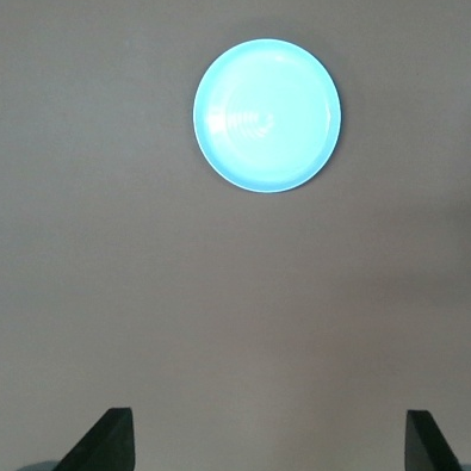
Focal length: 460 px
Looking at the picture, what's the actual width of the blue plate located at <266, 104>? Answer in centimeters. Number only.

18.5

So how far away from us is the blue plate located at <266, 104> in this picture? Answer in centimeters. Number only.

58.3

